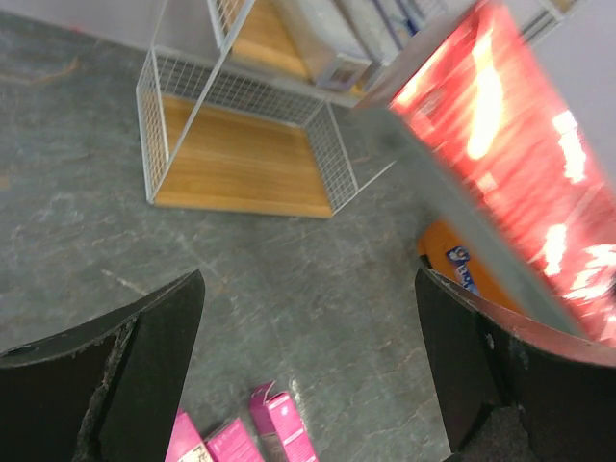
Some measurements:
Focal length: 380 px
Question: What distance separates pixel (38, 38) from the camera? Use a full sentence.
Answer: In this image, the depth of pixel (38, 38) is roughly 48.9 centimetres.

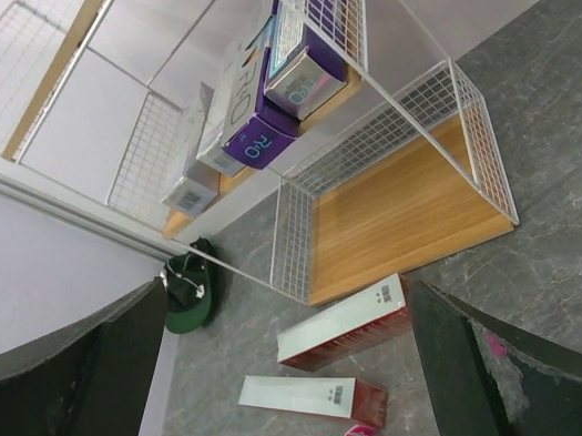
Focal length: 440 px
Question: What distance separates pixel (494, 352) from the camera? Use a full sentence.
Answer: In this image, the depth of pixel (494, 352) is roughly 8.8 centimetres.

